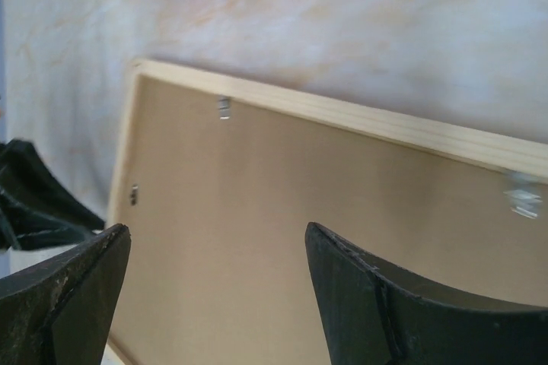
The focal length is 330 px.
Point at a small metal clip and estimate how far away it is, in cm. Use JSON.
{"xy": [525, 197], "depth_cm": 16.3}
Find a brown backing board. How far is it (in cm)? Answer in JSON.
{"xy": [253, 174], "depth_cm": 26.4}
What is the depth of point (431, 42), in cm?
18.4
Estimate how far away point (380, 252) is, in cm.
20.8
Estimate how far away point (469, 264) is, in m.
0.179
